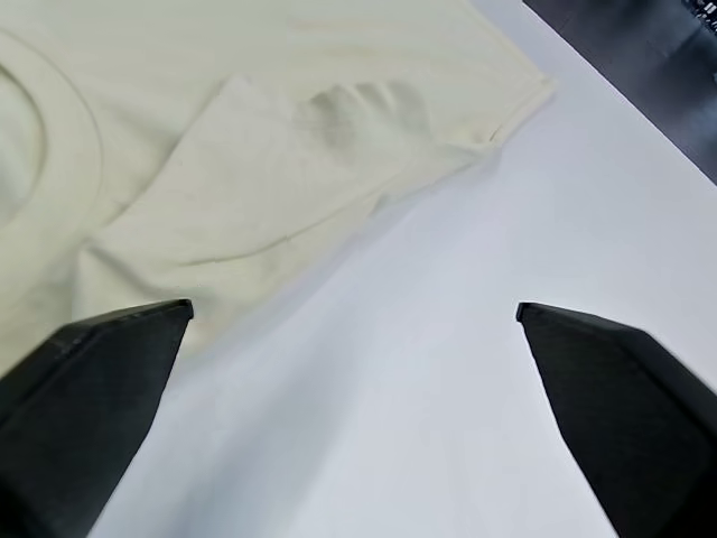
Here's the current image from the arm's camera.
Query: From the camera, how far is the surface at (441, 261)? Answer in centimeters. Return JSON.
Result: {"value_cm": 21.6}
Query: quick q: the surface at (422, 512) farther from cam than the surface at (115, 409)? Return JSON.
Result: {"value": true}
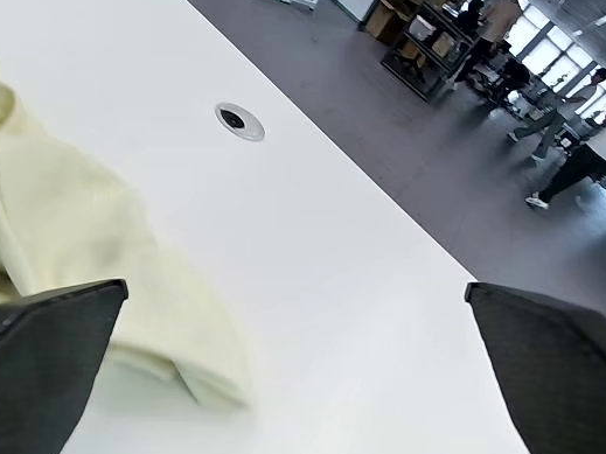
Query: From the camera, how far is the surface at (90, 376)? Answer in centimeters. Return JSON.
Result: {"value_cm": 8.0}
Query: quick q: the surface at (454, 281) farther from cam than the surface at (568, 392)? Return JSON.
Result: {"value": true}
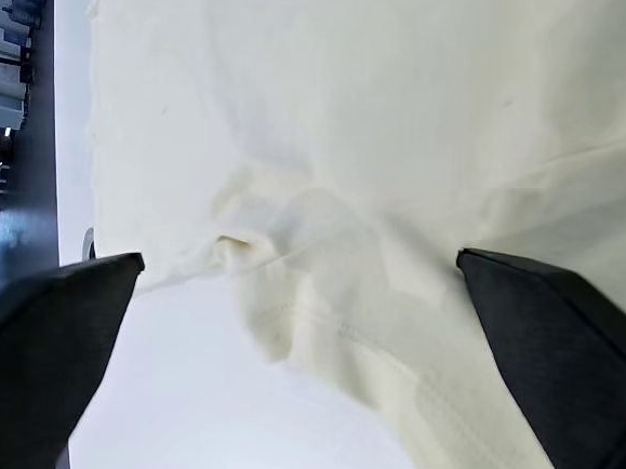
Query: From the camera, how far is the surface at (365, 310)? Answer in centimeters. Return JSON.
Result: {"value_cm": 10.8}
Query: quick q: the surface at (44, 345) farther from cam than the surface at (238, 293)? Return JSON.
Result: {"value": false}
